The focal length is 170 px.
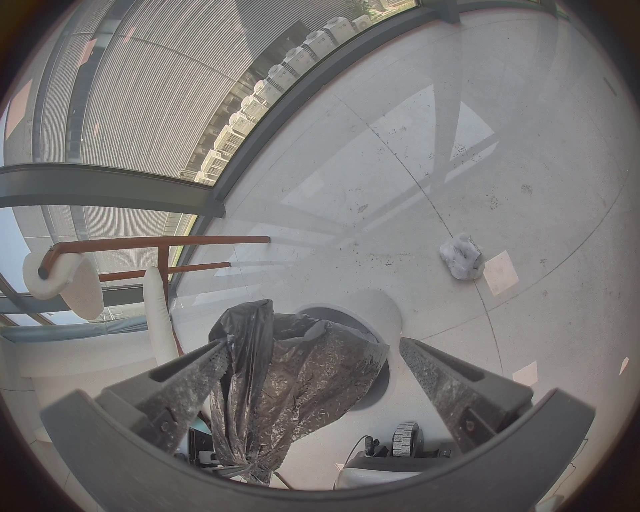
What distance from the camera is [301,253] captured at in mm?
594

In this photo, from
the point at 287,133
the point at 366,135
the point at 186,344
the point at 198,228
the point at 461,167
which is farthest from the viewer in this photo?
the point at 186,344

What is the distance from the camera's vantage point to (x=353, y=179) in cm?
48.8

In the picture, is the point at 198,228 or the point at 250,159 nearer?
the point at 250,159

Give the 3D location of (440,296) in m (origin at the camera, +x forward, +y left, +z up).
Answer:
(0.370, -0.302, -0.100)

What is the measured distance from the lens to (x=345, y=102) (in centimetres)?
48.6

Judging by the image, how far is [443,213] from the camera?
0.363 metres

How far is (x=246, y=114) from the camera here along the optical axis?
586 millimetres

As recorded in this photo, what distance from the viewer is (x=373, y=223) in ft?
1.514

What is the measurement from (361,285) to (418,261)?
6.74 inches

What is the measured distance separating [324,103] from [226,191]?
0.649 meters

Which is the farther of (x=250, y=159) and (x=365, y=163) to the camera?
(x=250, y=159)

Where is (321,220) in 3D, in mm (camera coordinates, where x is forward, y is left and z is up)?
(549, -8, 115)

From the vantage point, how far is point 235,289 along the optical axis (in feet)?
2.716

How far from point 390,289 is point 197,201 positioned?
94.7 cm

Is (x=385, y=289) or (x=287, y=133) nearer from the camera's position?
(x=385, y=289)

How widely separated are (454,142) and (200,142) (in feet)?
3.138

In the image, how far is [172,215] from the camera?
0.874m

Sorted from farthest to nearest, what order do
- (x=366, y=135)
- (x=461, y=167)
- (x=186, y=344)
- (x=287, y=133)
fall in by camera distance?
1. (x=186, y=344)
2. (x=287, y=133)
3. (x=366, y=135)
4. (x=461, y=167)

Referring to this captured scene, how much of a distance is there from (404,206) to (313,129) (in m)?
0.446

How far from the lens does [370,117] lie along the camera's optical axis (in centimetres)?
44.6

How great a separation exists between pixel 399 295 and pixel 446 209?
0.816 ft

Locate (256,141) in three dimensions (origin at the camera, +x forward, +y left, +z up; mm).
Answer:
(661, 284, 514)
